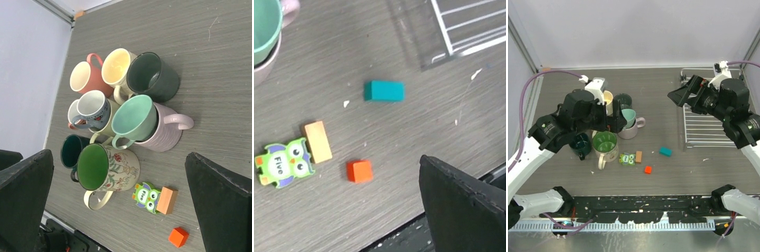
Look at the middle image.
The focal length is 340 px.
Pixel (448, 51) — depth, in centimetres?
Depth: 46.6 cm.
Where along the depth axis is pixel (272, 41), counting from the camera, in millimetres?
Looks like 289 mm.
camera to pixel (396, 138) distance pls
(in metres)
About 0.502 m from the camera.
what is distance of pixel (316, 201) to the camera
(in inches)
Estimated at 17.3 in.
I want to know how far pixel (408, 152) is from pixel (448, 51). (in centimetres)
Approximately 15.3 cm.
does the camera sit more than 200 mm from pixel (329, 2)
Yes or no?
Yes
